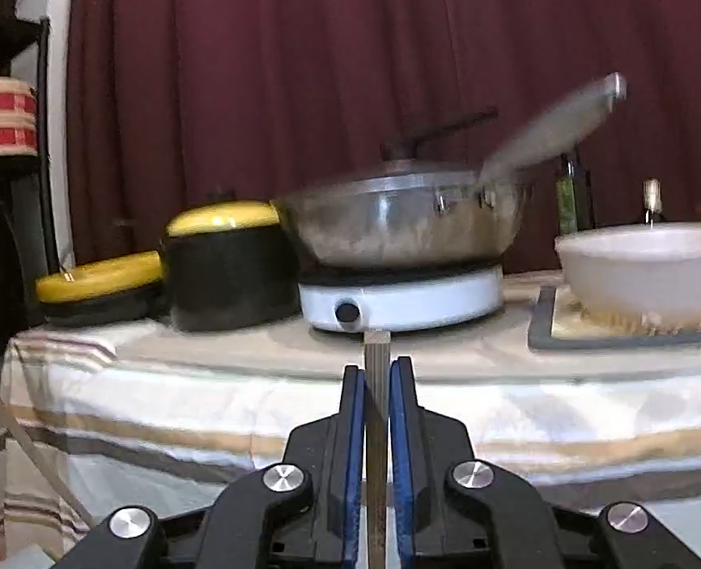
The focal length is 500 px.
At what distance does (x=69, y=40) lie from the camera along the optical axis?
3.512ft

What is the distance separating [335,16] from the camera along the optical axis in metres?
0.879

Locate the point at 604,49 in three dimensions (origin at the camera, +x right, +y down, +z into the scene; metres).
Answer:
(0.446, -0.412, 0.721)

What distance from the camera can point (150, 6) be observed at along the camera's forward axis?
1.038m

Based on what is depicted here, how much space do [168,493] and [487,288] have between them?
44.5cm

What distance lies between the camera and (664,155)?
0.717 m

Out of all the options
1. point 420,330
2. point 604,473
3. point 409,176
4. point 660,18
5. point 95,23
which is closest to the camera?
point 604,473

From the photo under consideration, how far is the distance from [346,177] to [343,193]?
5.2cm

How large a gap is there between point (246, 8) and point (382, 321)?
84.6 cm

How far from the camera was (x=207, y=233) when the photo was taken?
0.653 m

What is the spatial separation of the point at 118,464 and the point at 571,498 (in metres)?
0.526

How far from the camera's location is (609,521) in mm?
62

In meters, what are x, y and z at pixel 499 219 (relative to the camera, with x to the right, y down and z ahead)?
(0.156, -0.067, 0.503)

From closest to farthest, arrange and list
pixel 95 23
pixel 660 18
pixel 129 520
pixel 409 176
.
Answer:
pixel 129 520, pixel 409 176, pixel 660 18, pixel 95 23

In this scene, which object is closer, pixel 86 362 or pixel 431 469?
pixel 431 469

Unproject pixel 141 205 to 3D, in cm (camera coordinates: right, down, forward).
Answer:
(-51.3, -18.8, 112.5)

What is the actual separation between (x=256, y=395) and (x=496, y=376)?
0.802 feet

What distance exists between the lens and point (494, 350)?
462 mm

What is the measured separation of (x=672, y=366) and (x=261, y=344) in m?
0.463

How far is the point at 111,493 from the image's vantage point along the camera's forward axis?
582 millimetres

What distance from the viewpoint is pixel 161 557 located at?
6.5 centimetres

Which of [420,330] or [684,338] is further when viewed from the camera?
[420,330]

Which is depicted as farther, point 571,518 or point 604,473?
point 604,473
